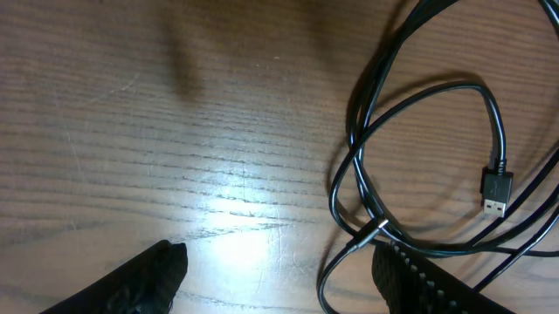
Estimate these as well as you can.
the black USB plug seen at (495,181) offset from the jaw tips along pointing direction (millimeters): 90
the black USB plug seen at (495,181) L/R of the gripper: right
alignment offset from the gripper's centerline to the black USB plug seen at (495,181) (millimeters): right 143; down 24
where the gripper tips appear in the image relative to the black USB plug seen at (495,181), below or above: below
